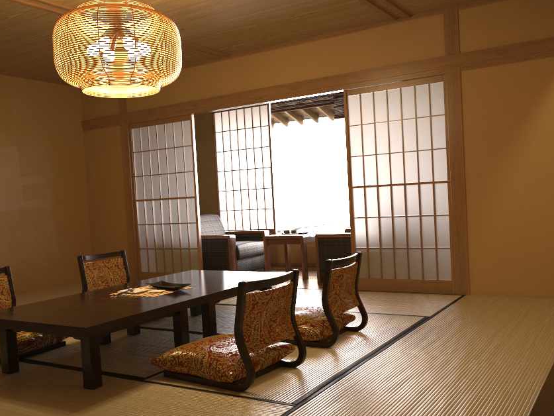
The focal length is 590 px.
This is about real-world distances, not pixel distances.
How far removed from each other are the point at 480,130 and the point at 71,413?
3.90 metres

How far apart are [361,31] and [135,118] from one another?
3.01m

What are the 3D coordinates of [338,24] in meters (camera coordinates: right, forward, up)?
(0.57, 5.44, 1.69)

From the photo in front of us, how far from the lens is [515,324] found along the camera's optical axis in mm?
3944

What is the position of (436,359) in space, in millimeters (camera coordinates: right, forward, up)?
(883, 3233, -838)

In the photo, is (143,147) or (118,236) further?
(143,147)

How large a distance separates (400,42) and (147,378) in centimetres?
374

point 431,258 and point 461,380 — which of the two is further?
point 431,258

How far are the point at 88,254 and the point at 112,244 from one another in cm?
41

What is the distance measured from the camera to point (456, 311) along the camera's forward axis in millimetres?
4482

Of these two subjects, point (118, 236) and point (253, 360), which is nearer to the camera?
point (253, 360)

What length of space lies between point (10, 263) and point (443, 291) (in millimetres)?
4735

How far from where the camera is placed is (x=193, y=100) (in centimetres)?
664

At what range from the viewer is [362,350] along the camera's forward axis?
3492 millimetres

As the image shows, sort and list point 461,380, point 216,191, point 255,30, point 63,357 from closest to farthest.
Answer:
point 461,380 → point 63,357 → point 255,30 → point 216,191

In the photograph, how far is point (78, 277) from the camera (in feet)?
24.4

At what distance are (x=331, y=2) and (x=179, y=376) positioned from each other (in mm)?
3229

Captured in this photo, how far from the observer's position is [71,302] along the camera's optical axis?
367 centimetres

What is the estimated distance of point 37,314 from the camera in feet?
10.9

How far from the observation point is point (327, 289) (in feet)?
11.7

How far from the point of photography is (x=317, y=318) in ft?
12.4

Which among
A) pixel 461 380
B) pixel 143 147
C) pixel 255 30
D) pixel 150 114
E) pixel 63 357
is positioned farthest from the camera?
pixel 143 147

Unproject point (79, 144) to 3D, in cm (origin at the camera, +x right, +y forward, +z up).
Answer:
(-254, 756, 81)
